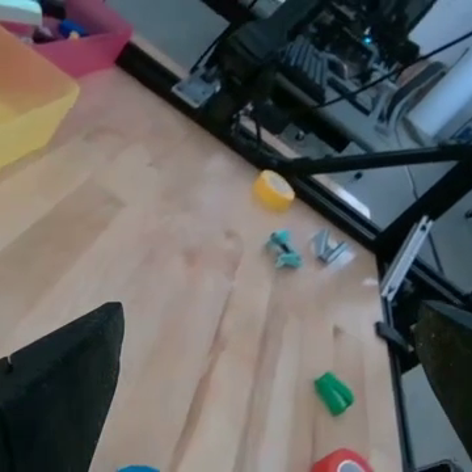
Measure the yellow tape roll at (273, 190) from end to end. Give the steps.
Actual size ≈ 6.2 cm
Endpoints: (259, 177), (289, 207)
Apparent size = √((289 - 259)² + (207 - 177)²) = 42 px
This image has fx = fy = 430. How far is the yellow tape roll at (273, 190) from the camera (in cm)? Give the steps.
Distance from the camera = focal length × actual size / apparent size = 430 × 6.2 / 42 = 63.5 cm
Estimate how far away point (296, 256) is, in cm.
54.7
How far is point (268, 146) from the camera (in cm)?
73.0
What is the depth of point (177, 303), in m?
0.392
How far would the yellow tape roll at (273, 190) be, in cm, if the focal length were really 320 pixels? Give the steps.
Distance from the camera = focal length × actual size / apparent size = 320 × 6.2 / 42 = 47.2 cm
